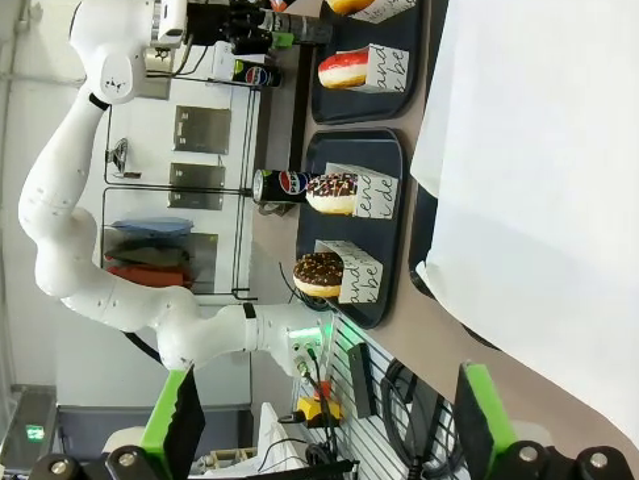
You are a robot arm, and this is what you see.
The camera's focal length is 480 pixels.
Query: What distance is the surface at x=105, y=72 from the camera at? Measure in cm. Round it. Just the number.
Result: 64
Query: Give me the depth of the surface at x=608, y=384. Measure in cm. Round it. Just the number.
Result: 27
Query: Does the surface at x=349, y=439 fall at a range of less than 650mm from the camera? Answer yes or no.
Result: no
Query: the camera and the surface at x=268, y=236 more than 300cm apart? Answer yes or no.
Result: no
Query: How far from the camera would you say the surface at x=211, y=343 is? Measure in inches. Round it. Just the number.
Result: 43
